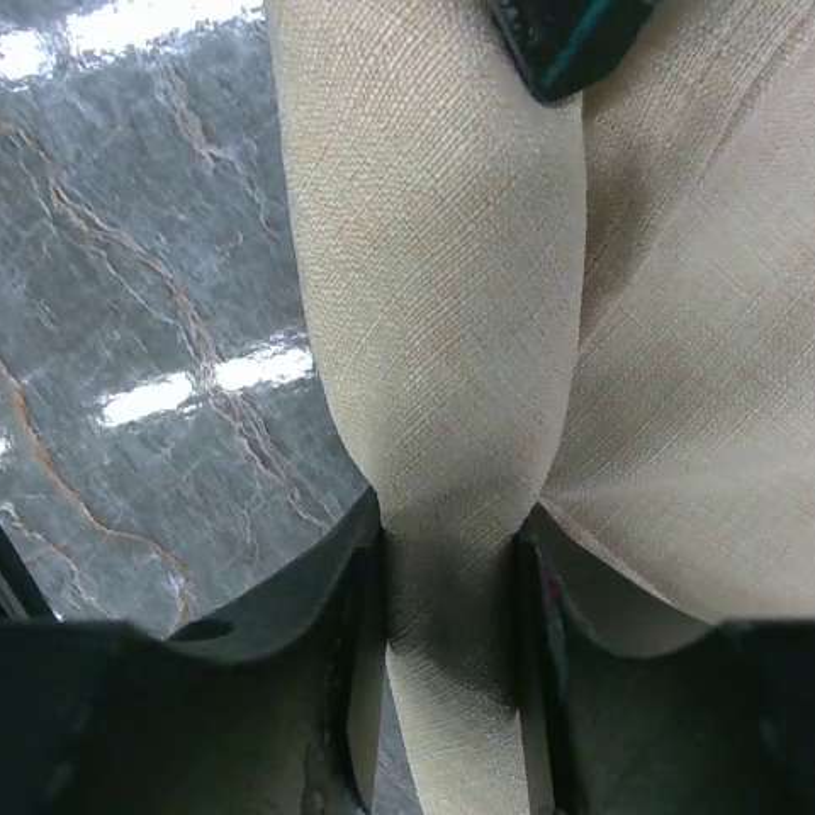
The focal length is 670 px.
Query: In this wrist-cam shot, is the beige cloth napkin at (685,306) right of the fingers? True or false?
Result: True
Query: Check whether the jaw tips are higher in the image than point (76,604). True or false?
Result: True
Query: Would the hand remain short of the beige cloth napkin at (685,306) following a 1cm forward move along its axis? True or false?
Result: True
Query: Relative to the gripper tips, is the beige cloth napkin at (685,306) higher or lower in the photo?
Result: Higher
